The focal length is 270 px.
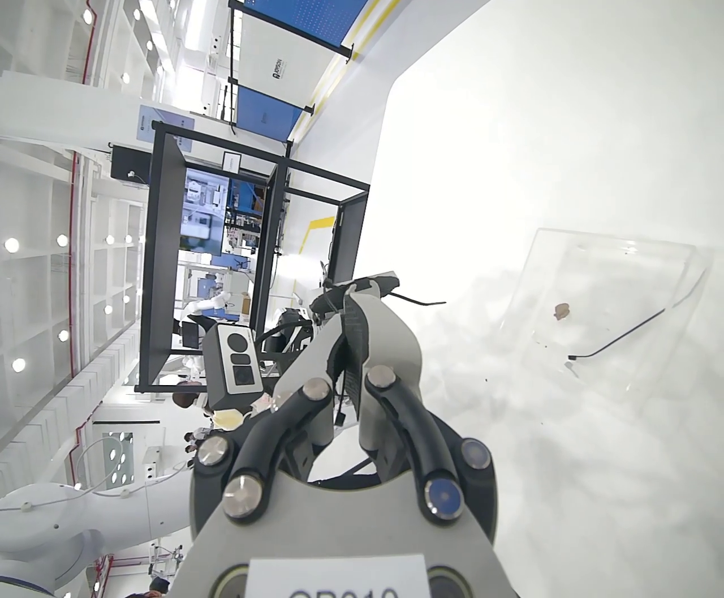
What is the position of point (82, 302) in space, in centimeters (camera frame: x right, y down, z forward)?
(-376.4, 16.6, 350.6)

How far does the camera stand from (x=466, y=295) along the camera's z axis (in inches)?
12.39

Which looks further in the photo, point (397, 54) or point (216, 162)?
point (216, 162)

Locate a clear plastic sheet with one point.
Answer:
(650, 265)

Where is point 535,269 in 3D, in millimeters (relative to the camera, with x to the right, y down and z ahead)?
(158, -18, 246)

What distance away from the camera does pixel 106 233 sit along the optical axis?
385.4cm

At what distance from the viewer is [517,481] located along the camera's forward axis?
0.772 ft

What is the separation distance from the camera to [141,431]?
3.78m

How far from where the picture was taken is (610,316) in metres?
0.19

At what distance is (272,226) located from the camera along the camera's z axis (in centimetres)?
89.4

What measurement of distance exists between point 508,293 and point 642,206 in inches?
4.72

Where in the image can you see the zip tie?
[419, 299]

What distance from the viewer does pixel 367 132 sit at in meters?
1.84

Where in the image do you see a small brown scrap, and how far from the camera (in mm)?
[562,311], 222 mm

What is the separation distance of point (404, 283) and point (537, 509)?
0.29 meters

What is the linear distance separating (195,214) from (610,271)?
11.752ft

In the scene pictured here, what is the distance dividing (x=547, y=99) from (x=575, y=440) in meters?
0.30

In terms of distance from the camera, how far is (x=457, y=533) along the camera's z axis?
2.02 inches

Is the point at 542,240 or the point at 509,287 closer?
the point at 542,240

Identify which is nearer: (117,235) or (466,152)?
(466,152)
